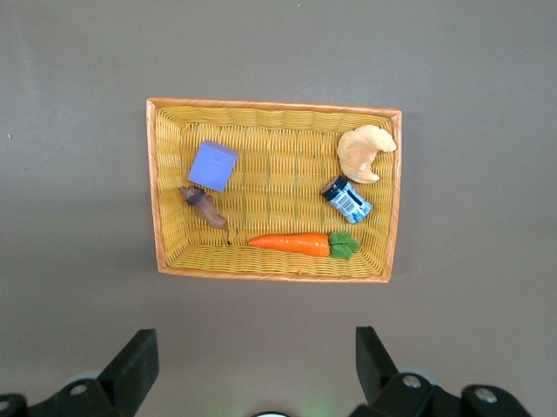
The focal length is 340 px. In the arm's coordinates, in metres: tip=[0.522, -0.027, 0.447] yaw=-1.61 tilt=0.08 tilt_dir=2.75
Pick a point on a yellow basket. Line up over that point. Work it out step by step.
Yellow basket: at (285, 142)
Spot straight below the gripper: (278, 197)
Offset right in the image ≈ 0.012 m
Offset up in the image ≈ 0.094 m
Image right, in the arm's axes = (cos(yaw), sin(yaw)) = (cos(-1.61), sin(-1.61)) = (-0.039, -0.999)
Image up, in the arm's axes = (-sin(yaw), cos(yaw)) = (0.999, -0.039)
Move = offset right · image right + offset up · image up = 0.012 · (-0.039, -0.999) + 0.094 · (0.999, -0.039) = (0.093, -0.016) m
Goal = tip + move = (0.522, -0.027) + (0.093, -0.016) = (0.615, -0.043) m
Length of the move = √(0.093² + (-0.016)²) = 0.094 m
Lined up to begin with (within 0.02 m)? 0.094 ≥ 0.02, so no
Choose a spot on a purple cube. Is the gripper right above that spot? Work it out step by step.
Purple cube: at (215, 160)
Spot straight below the gripper: (278, 197)
Offset right in the image ≈ -0.096 m
Offset up in the image ≈ 0.067 m
Image right, in the arm's axes = (cos(yaw), sin(yaw)) = (cos(-1.61), sin(-1.61)) = (-0.039, -0.999)
Image up, in the arm's axes = (-sin(yaw), cos(yaw)) = (0.999, -0.039)
Move = offset right · image right + offset up · image up = -0.096 · (-0.039, -0.999) + 0.067 · (0.999, -0.039) = (0.071, 0.093) m
Goal = tip + move = (0.522, -0.027) + (0.071, 0.093) = (0.593, 0.066) m
Length of the move = √(0.071² + 0.093²) = 0.117 m
Lined up (within 0.02 m)? 0.117 ≥ 0.02, so no
